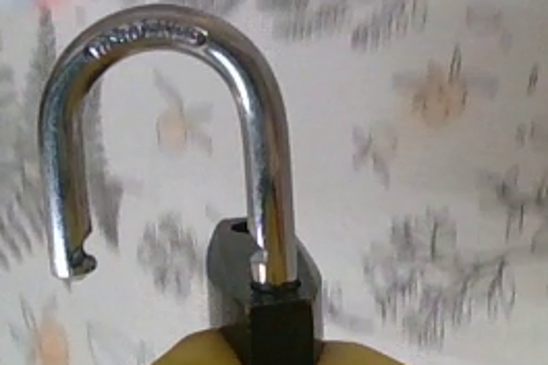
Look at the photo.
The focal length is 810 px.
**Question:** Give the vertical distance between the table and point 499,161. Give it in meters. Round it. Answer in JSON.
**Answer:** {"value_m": 0.00}

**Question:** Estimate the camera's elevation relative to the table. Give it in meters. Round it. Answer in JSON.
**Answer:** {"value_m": 0.14}

